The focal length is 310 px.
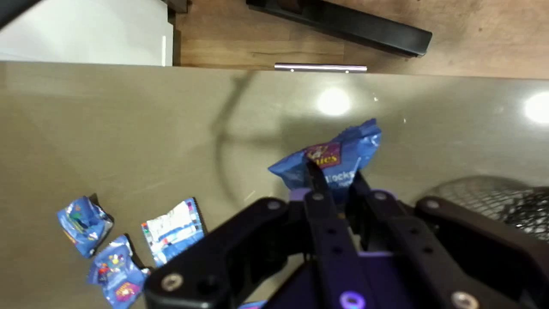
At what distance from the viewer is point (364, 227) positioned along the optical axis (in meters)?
0.130

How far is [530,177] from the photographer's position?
292mm

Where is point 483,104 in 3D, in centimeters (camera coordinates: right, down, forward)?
(19.2, -4.8, 29.1)

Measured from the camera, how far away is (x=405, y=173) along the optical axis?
310 millimetres

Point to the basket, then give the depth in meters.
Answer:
(521, 210), 0.291 meters

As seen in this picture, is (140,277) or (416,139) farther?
(140,277)

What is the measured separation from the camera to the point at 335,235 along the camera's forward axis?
3.75 inches

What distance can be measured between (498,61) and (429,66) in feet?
0.684

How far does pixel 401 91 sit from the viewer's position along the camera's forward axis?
302 mm

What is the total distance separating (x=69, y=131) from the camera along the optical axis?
1.233 feet

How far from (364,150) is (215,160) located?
0.217 meters

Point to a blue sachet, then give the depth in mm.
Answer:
(362, 146), 157 mm

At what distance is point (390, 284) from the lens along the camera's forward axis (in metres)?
0.085

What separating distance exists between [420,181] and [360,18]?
841mm

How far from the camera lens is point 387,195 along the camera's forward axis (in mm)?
130

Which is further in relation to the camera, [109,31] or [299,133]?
[109,31]

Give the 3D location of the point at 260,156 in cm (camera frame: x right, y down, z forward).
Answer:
(-1.6, 0.1, 33.5)

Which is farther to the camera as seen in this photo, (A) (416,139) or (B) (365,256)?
(A) (416,139)

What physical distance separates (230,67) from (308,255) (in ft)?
3.738
